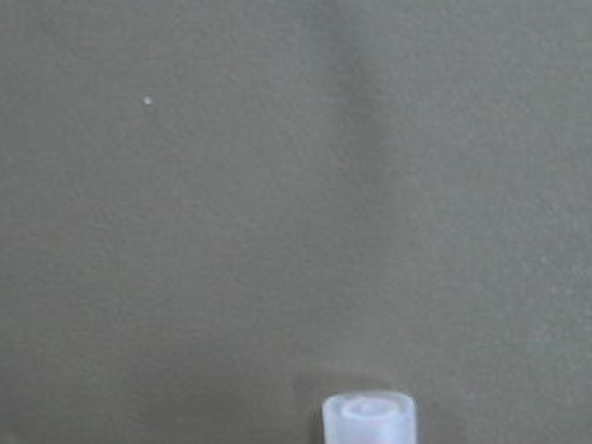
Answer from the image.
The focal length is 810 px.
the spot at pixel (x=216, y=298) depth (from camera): 5.5 in.
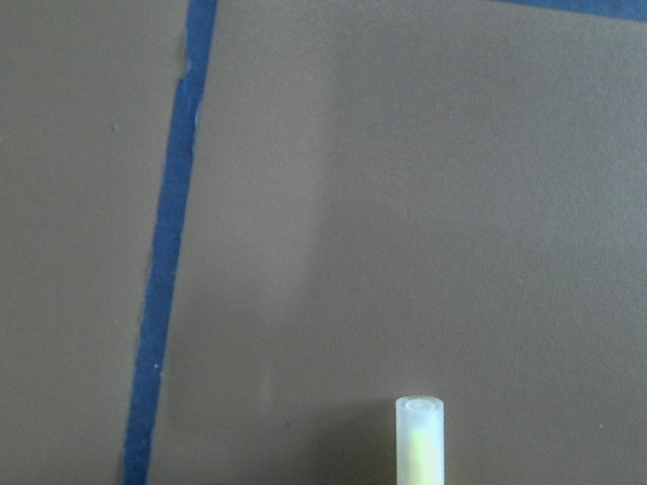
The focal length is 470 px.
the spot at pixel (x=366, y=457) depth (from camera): 6.4 in.
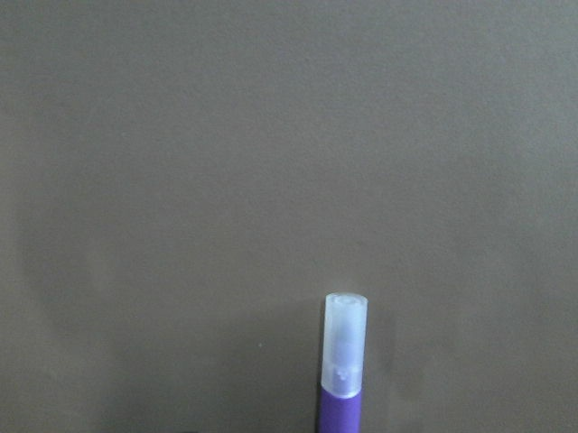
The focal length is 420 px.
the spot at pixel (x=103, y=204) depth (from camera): 6.3 in.
